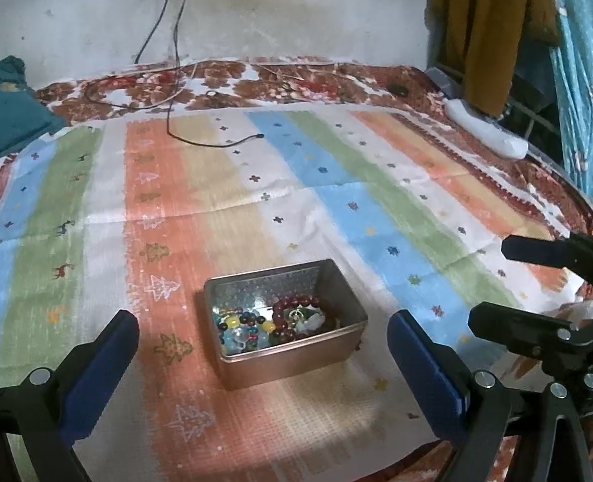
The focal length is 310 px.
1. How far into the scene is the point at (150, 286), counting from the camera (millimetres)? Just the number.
332
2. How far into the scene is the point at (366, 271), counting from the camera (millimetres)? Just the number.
412
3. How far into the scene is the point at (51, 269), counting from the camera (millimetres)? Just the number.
317
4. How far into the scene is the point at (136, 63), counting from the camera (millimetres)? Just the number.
848
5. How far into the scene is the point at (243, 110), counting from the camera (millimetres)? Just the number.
795
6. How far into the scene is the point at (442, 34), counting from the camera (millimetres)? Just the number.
1108
